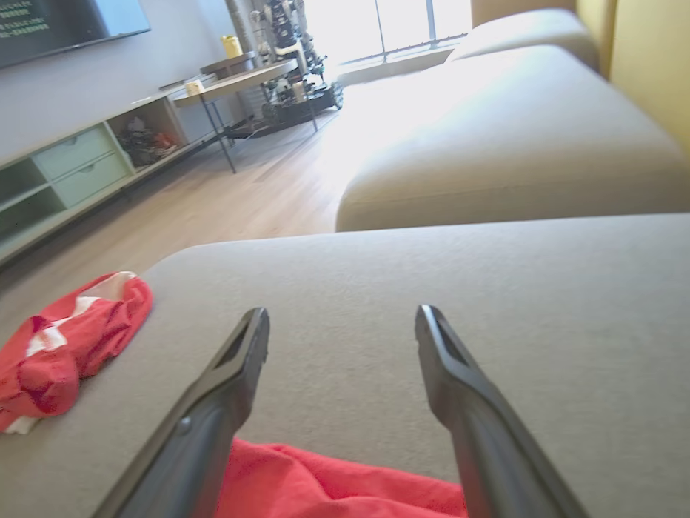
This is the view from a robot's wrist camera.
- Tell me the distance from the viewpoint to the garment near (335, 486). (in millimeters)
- I'd estimate 203 millimeters.
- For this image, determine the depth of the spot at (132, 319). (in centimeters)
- Roughly 42.2 centimeters from the viewpoint.
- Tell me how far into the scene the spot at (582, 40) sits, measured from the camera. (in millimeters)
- About 1450 millimeters from the camera.
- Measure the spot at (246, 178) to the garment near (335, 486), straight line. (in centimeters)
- About 208.7 centimeters.
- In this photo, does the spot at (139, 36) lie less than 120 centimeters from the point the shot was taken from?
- Nope.
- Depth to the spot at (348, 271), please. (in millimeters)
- Roughly 400 millimeters from the viewpoint.
